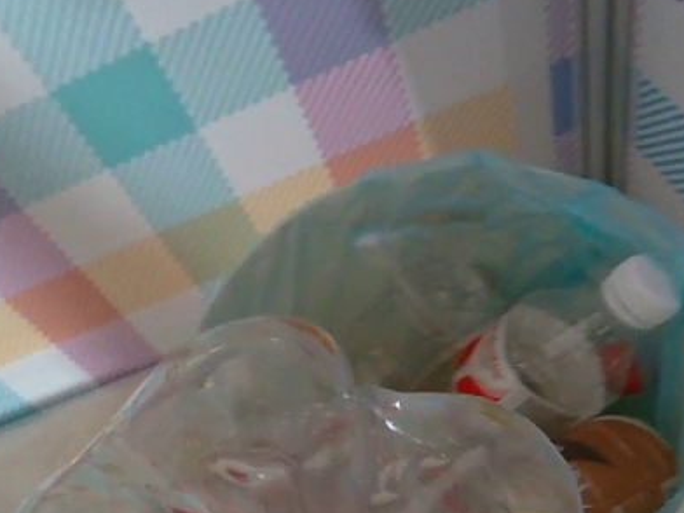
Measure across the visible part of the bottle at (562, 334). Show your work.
Actual size ≈ 6.9 cm
Endpoints: (530, 295), (615, 399)
Apparent size = √((615 − 530)² + (399 − 295)²) = 134 px
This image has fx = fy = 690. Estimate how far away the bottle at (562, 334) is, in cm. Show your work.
Depth = focal length × actual size ÷ apparent size = 690 × 6.9 ÷ 134 = 35.5 cm
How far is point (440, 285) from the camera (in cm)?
43.5
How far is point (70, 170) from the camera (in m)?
0.590
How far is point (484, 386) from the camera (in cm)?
36.3
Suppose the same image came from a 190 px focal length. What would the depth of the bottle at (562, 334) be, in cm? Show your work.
Depth = focal length × actual size ÷ apparent size = 190 × 6.9 ÷ 134 = 9.8 cm
